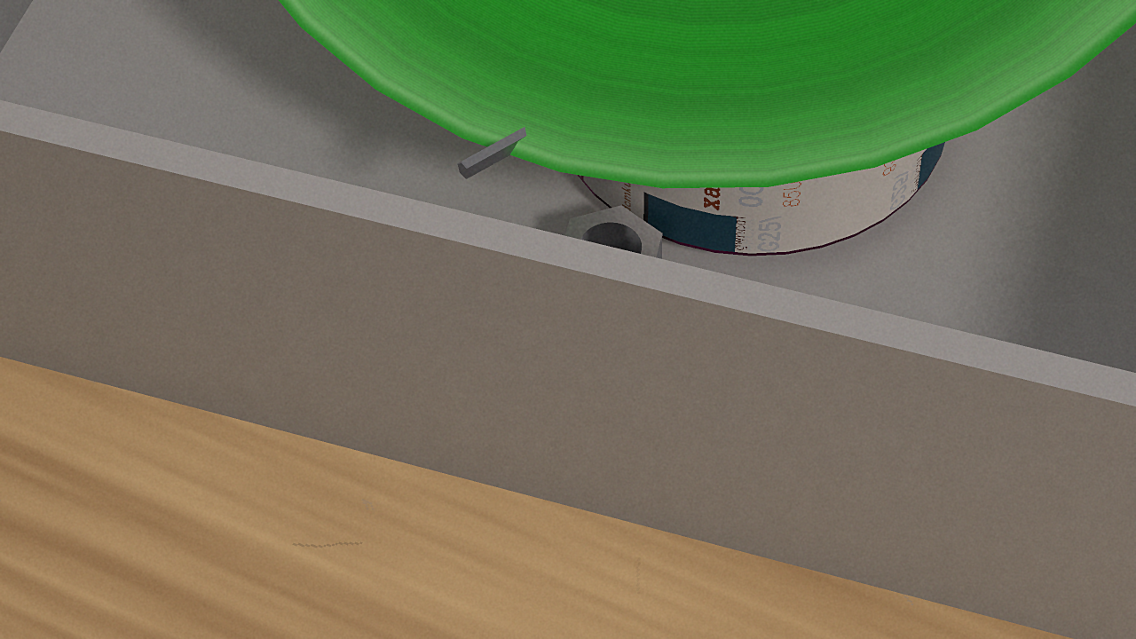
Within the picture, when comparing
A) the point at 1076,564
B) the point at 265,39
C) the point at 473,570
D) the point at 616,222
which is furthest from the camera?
the point at 265,39

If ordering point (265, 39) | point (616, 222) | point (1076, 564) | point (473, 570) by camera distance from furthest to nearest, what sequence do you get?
point (265, 39) → point (616, 222) → point (473, 570) → point (1076, 564)

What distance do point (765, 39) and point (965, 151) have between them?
6.3 centimetres

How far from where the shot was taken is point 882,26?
1.620ft

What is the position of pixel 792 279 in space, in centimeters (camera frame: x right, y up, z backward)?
(4.6, 0.8, -51.7)

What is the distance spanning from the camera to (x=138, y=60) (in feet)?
1.83

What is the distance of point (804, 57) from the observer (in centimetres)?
49.4

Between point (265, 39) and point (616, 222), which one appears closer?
point (616, 222)

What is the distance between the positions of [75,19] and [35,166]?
4.65 inches

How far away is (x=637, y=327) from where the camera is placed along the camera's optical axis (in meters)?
0.43

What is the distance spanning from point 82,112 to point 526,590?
0.508ft

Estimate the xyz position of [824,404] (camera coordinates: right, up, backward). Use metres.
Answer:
(0.044, -0.015, -0.436)

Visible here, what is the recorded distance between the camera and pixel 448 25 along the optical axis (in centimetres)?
50.1

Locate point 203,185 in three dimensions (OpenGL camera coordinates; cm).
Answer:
(-6.4, 2.3, -44.3)

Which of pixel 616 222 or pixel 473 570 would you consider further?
pixel 616 222

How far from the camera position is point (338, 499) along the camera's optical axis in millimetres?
491

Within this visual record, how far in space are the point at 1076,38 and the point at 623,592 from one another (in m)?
0.14

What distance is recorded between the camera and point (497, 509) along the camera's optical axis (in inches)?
19.23

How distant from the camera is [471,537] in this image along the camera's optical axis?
485 mm

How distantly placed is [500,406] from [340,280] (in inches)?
1.57

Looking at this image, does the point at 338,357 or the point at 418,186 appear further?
the point at 418,186

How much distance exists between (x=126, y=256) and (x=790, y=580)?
0.455ft

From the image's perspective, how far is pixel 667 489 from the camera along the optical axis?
1.551 ft
